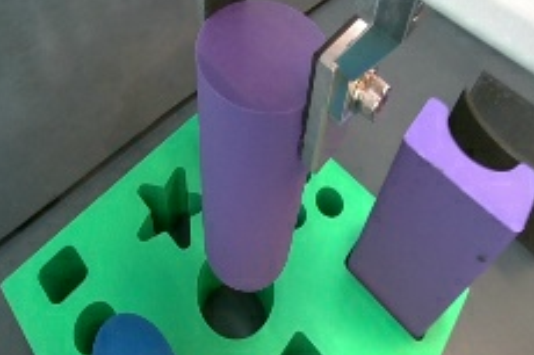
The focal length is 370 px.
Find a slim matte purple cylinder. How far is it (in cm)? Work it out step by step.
Position in the image: (254, 56)
Edges: (201, 138), (297, 151)
Size in the image = √((297 − 201)² + (151 − 138)²) = 97 px
True size ≈ 4.0 cm
Depth = focal length × true size / size in the image = 370 × 4.0 / 97 = 15.3 cm
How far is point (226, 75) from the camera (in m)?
0.134
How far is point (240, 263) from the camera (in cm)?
19.2
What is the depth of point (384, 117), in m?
0.407
